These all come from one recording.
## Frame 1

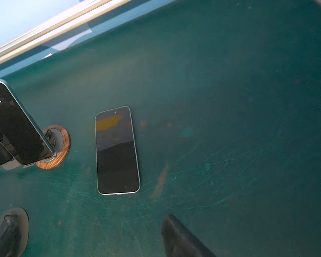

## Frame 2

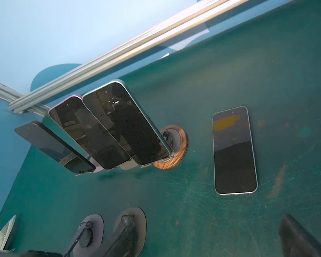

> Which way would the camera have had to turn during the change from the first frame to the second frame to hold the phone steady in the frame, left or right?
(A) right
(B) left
A
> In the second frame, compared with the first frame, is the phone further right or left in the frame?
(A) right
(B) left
A
